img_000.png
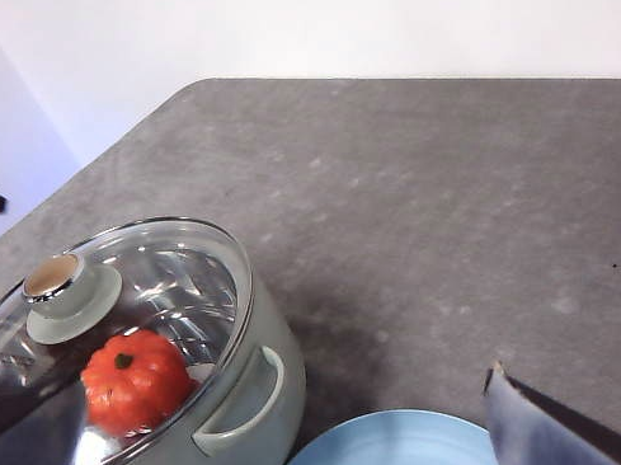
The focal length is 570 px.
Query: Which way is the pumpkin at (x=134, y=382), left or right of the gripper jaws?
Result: left
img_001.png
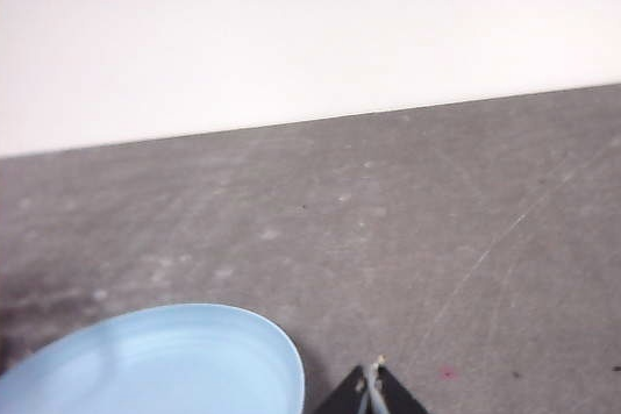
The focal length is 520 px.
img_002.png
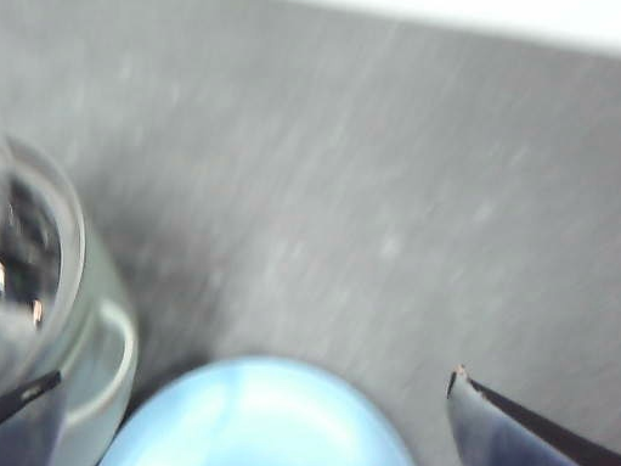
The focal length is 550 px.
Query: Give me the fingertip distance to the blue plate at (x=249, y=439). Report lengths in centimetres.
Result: ~24.3 cm
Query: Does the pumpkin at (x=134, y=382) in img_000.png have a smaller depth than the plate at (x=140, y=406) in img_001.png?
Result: no
